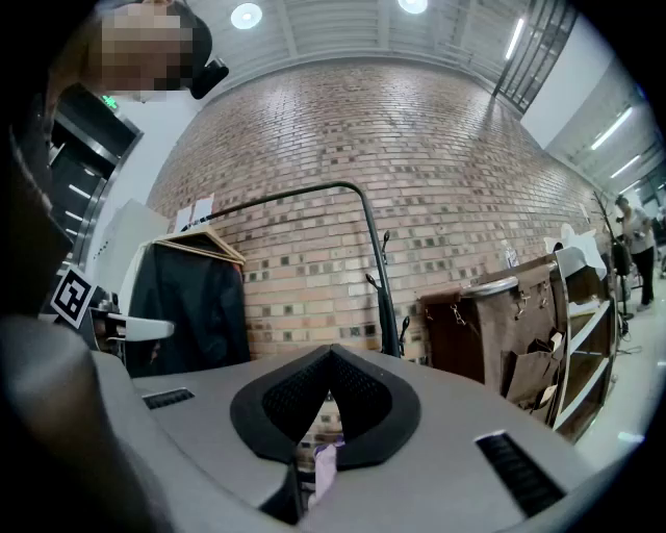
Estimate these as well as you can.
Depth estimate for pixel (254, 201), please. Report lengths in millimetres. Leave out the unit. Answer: 645
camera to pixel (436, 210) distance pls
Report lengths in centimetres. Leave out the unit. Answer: 76.8
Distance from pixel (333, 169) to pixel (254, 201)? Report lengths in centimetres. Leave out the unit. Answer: 54.3
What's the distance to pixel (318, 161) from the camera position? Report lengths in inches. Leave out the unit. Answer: 36.6
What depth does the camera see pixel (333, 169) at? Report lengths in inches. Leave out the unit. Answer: 35.5
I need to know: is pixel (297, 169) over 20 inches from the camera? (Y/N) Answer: Y
